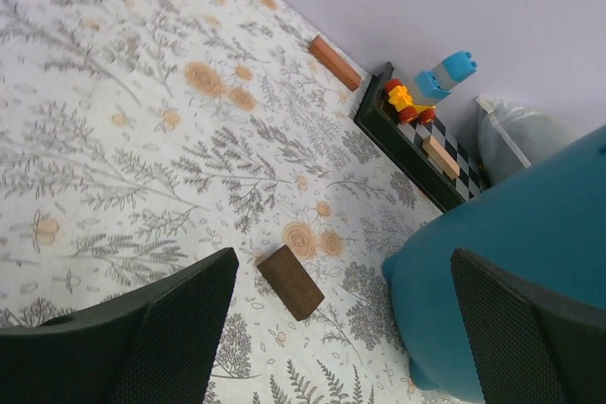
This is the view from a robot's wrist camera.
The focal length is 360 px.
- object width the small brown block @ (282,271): 3.0 cm
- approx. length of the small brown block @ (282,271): 5.9 cm
